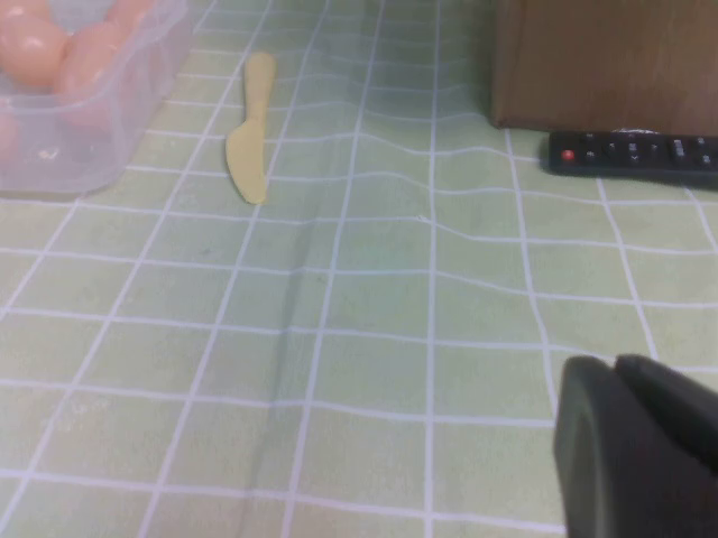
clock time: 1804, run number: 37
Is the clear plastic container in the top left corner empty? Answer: No, it isn't.
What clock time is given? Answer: The clock time given is 1804.
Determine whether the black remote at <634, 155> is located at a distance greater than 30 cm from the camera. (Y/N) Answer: Y
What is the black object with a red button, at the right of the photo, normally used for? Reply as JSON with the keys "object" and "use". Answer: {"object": "remote control", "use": "operating a device such as a TV from a distance"}
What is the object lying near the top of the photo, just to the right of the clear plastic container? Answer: a wooden knife
